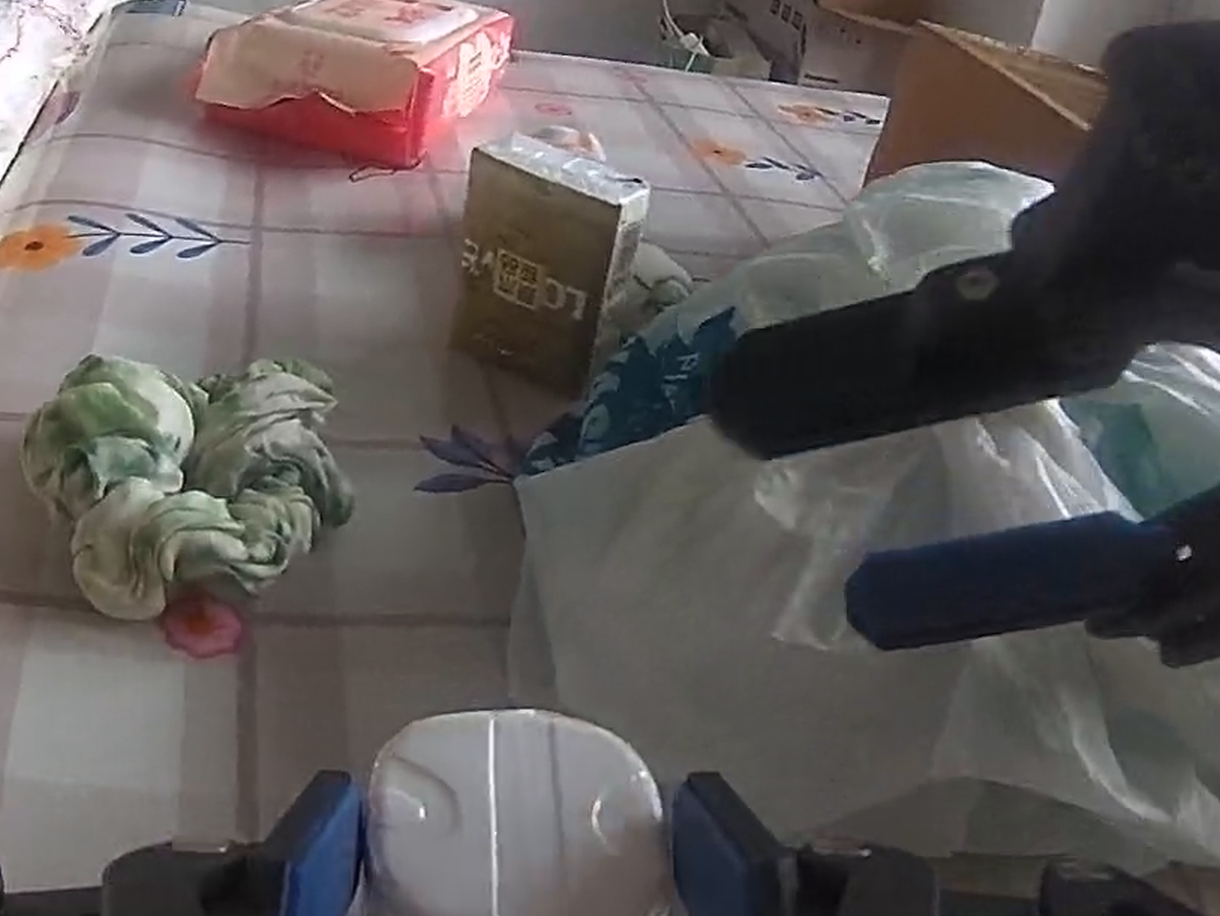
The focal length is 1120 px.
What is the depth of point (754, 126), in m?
0.64
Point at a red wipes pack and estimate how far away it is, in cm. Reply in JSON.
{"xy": [357, 66], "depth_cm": 47.6}
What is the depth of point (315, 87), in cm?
48.0
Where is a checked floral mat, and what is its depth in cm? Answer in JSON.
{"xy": [90, 712], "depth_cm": 23.4}
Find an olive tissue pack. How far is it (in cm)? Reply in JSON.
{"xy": [544, 261], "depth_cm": 33.8}
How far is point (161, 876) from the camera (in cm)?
9.2
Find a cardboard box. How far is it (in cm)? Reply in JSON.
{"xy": [974, 99], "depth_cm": 40.7}
